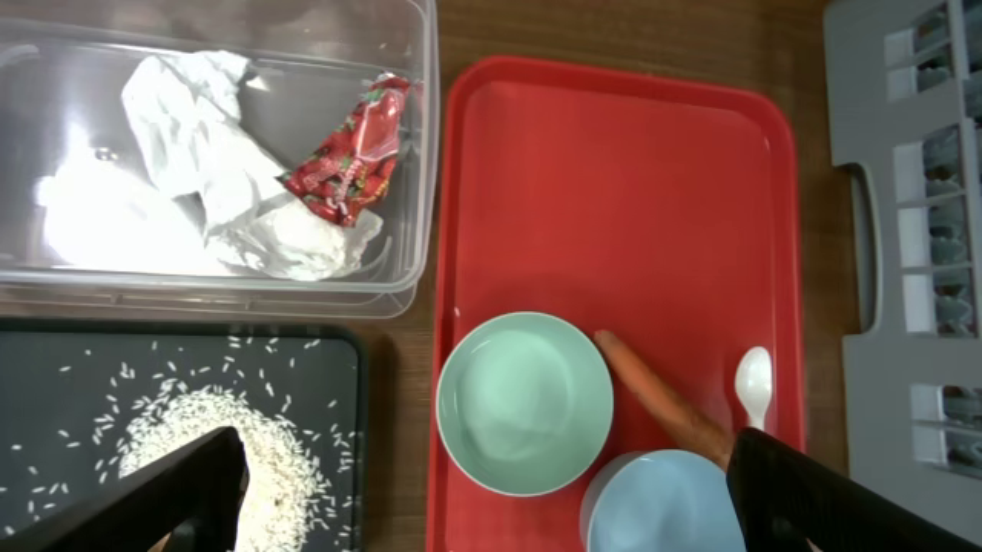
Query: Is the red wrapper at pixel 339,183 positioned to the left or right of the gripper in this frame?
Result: Going by the photo, left.
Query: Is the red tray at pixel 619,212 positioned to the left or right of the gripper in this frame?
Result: Going by the photo, right.
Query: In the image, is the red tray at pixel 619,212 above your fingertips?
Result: Yes.
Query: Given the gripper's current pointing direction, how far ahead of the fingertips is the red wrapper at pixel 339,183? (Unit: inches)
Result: Still 10.1 inches.
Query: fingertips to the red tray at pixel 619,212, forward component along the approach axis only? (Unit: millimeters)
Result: About 315 millimeters.
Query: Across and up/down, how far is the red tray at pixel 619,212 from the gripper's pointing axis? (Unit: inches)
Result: It's 4.0 inches to the right and 2.3 inches down.
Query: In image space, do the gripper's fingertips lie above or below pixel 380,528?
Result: In the camera image, the gripper's fingertips are above pixel 380,528.
